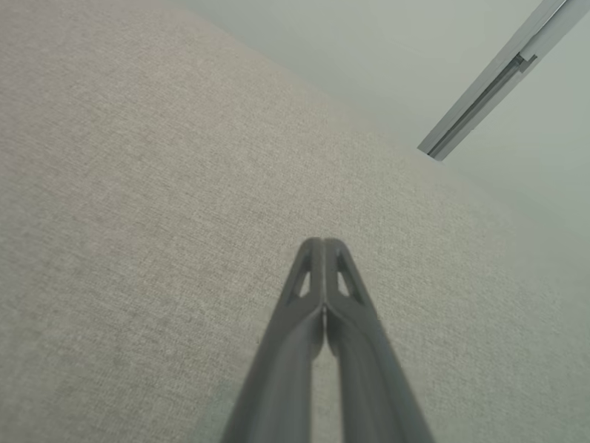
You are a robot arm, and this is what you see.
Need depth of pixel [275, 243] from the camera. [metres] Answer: 0.217 metres
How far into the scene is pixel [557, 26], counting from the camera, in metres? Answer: 0.574 metres
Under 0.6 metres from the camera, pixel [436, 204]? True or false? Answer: true
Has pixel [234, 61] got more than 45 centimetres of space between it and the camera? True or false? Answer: false
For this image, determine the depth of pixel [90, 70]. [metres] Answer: 0.250 metres
